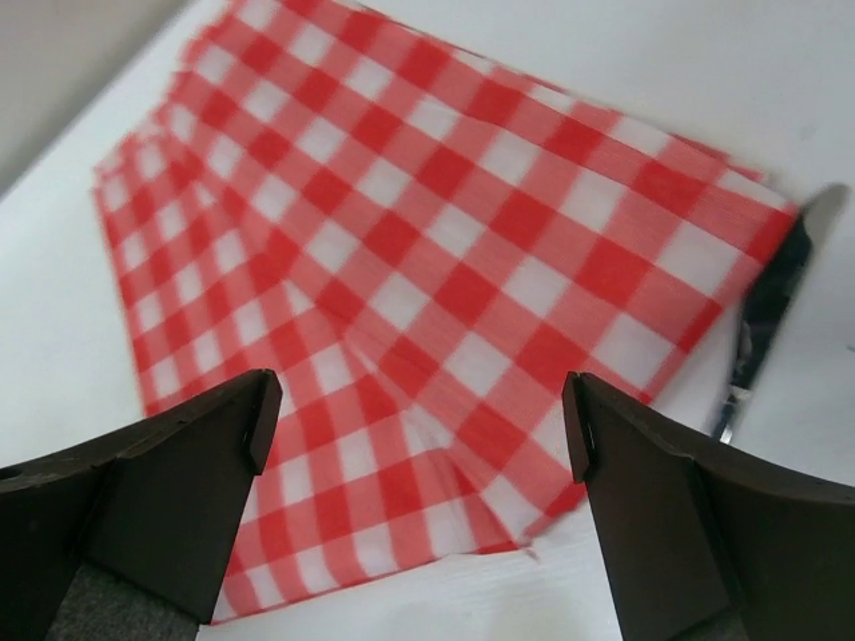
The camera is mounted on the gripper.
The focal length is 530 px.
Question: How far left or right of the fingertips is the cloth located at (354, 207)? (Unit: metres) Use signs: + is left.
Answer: +0.057

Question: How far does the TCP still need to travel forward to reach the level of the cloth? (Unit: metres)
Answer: 0.220

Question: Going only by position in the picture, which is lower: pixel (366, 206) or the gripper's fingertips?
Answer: the gripper's fingertips

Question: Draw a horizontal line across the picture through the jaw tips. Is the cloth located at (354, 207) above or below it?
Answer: above

